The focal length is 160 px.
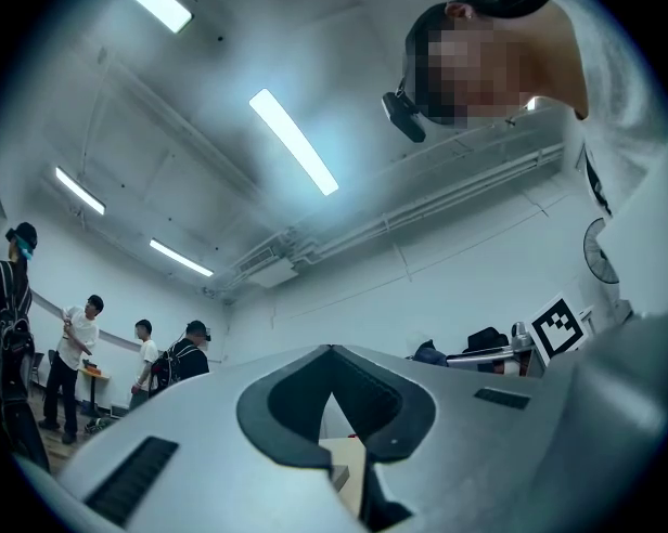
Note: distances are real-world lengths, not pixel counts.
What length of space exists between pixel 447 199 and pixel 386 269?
1357 millimetres

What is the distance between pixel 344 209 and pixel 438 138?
199.5 centimetres

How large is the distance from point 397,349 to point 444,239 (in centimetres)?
171.0

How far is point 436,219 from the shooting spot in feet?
7.722

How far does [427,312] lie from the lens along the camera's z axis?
1.889 meters

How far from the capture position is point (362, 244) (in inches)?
113.51

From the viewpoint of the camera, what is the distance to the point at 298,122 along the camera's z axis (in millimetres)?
1665

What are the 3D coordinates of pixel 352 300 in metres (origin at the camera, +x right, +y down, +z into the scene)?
(0.294, 0.534, 2.504)

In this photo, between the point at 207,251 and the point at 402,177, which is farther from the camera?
the point at 207,251

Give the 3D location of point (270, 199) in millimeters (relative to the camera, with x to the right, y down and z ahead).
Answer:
(-992, -1040, 2354)

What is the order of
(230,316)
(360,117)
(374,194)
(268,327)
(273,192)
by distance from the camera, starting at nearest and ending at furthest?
(360,117) < (273,192) < (374,194) < (268,327) < (230,316)

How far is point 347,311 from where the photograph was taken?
247.2 centimetres

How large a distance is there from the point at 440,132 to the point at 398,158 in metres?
0.818

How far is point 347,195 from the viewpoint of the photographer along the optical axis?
259.9cm

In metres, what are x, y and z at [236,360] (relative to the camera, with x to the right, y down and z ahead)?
(-2.286, 2.221, 3.238)

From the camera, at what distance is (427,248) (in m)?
2.244

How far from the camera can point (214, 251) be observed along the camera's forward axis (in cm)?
301.4

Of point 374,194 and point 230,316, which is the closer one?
point 374,194

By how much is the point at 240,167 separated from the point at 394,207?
8.792 ft

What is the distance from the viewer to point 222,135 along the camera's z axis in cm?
150.6

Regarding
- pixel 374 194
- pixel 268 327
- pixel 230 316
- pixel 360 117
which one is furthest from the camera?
pixel 230 316

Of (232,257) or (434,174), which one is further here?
(232,257)

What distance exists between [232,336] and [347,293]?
3.350 meters
